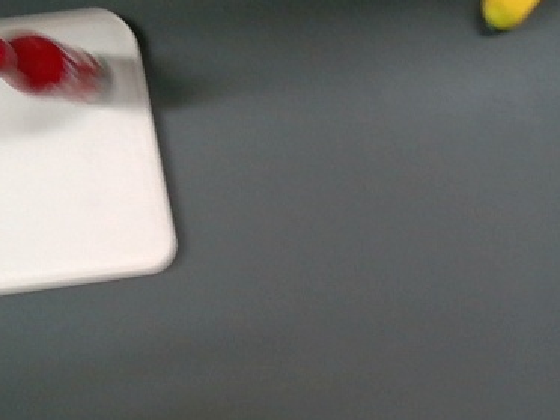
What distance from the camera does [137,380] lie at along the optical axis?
66.4cm

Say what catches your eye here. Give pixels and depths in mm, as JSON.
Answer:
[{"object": "tray", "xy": [14, 205], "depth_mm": 649}]

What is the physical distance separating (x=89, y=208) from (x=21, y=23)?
18.9cm

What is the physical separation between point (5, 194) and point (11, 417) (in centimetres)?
25.1

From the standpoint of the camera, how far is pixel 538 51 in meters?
0.592

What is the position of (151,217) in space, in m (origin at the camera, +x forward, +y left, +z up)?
(0.640, 0.133, -0.010)

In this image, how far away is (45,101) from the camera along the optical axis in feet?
2.083

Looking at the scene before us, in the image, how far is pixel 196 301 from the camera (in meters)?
0.649

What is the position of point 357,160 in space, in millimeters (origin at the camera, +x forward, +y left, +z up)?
(619, -83, 52)

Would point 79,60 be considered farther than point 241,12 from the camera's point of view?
No

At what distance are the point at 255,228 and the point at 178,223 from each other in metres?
0.081

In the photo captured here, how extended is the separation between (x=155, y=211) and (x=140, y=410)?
22.8 cm

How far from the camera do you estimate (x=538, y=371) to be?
627 millimetres

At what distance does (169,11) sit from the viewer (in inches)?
24.37

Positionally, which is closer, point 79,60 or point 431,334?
point 79,60

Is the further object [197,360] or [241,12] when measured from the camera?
[197,360]

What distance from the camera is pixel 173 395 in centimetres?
66.2

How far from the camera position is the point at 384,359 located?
2.098 feet
